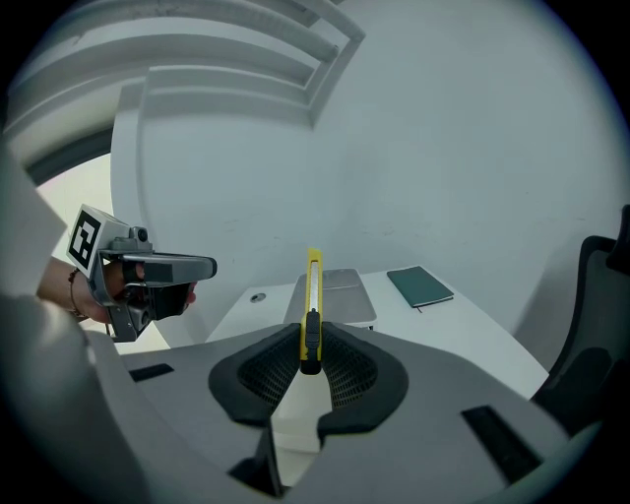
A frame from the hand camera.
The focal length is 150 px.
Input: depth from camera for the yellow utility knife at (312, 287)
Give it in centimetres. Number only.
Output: 12.3
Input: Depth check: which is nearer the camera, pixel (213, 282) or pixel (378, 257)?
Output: pixel (213, 282)
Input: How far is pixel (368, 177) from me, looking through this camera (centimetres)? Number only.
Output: 67.6
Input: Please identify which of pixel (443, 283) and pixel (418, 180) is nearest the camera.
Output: pixel (443, 283)
